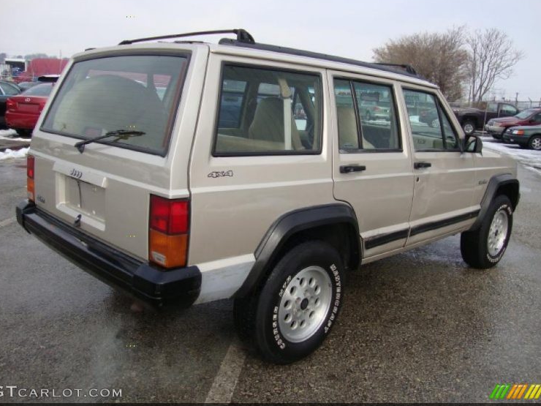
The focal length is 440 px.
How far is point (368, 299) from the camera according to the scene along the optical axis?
3.73 metres

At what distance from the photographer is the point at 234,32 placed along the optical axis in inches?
102

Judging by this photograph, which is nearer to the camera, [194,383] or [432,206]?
[194,383]

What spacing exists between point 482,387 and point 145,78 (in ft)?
8.75

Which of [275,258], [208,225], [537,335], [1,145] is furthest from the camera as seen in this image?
[1,145]

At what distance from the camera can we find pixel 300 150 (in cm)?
265

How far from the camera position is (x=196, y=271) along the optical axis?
2.19 meters

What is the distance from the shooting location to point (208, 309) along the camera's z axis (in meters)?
3.41

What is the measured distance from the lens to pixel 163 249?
2.15 m

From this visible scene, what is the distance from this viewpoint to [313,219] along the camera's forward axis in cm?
257

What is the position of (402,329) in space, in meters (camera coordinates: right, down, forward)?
(0.97, 0.93, 3.26)

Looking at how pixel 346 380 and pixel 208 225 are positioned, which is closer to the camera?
pixel 208 225

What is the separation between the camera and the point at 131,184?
7.40 feet

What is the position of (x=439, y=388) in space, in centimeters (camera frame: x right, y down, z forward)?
(99, 109, 260)

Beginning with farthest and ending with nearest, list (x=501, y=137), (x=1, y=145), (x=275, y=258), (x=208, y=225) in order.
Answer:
1. (x=501, y=137)
2. (x=1, y=145)
3. (x=275, y=258)
4. (x=208, y=225)

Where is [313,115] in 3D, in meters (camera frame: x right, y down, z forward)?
(0.27, -0.55, 2.77)

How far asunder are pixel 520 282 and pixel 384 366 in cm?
224

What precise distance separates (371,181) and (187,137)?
139 cm

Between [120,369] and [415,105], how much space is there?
2857 mm

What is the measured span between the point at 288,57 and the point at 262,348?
170 centimetres

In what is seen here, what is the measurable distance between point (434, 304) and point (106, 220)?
2703mm

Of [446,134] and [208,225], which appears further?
[446,134]

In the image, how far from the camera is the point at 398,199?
3239 millimetres
